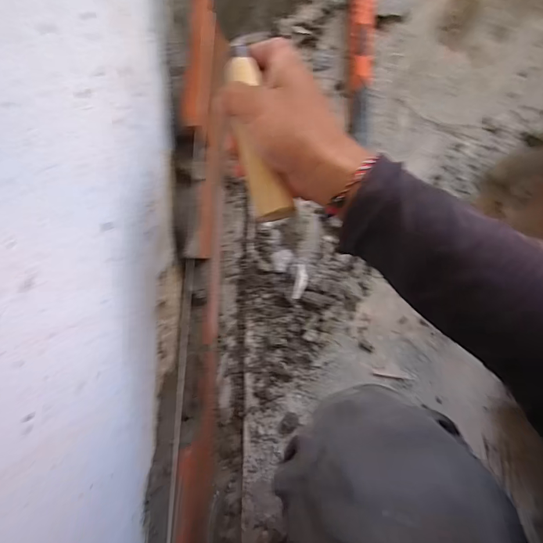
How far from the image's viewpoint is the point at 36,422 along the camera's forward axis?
0.677 feet

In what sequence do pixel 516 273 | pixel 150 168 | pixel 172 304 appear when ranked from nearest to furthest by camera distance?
pixel 516 273
pixel 150 168
pixel 172 304

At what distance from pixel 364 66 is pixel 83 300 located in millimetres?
496

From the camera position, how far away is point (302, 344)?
1.752ft

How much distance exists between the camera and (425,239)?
0.225 meters

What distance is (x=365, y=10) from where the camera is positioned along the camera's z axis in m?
0.511

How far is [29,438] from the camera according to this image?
0.203m

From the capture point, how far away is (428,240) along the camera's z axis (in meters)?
0.225

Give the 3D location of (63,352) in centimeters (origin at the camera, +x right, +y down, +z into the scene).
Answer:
(-12.5, 4.7, 22.4)

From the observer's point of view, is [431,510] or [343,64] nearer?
[431,510]

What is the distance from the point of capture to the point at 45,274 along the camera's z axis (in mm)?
200

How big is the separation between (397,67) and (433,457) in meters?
0.534

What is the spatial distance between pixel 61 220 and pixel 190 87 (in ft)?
0.694

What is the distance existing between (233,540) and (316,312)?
34.5 centimetres

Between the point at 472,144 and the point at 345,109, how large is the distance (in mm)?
192

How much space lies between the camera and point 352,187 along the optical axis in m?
0.229

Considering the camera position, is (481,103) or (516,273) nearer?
(516,273)

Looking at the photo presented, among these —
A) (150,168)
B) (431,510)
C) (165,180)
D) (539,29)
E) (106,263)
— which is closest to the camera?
(431,510)

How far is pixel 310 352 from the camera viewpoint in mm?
536

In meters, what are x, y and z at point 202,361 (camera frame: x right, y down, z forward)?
(-0.090, 0.112, 0.488)

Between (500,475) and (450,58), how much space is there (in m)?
0.599

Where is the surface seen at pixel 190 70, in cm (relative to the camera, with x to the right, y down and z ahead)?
(-8.1, -20.3, 34.7)

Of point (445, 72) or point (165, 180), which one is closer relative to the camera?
point (165, 180)
